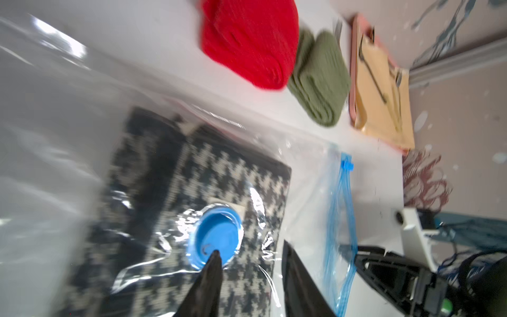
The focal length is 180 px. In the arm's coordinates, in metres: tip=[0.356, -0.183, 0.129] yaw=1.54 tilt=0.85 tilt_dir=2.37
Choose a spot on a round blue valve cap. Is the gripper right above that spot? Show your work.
Round blue valve cap: at (216, 236)
Going straight down, the gripper lands at: (201, 226)
Gap right in the image ≈ 0.014 m
Gap up in the image ≈ -0.010 m
Image right, in the arm's axes = (cos(yaw), sin(yaw)) = (cos(1.54), sin(1.54)) = (0.031, 1.000)
Image up, in the arm's axes = (-sin(yaw), cos(yaw)) = (-1.000, 0.031)
Move = gap right × image right + gap up × image up = 0.014 × (0.031, 1.000) + (-0.010) × (-1.000, 0.031) = (0.010, 0.014) m
Target = tip + move = (0.356, -0.183) + (0.010, 0.014) = (0.366, -0.169) m
Distance to move = √(0.010² + 0.014²) = 0.017 m
Lined up (within 0.02 m)? 0.017 < 0.02, so yes
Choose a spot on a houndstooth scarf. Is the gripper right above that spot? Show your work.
Houndstooth scarf: at (219, 169)
Going straight down, the gripper lands at: (201, 226)
Gap right in the image ≈ 0.015 m
Gap up in the image ≈ 0.045 m
Image right, in the arm's axes = (cos(yaw), sin(yaw)) = (cos(1.54), sin(1.54)) = (0.031, 1.000)
Image up, in the arm's axes = (-sin(yaw), cos(yaw)) = (-1.000, 0.031)
Move = gap right × image right + gap up × image up = 0.015 × (0.031, 1.000) + 0.045 × (-1.000, 0.031) = (-0.045, 0.016) m
Target = tip + move = (0.356, -0.183) + (-0.045, 0.016) = (0.311, -0.167) m
Distance to move = √((-0.045)² + 0.016²) = 0.048 m
Lined up (within 0.02 m)? 0.048 ≥ 0.02, so no
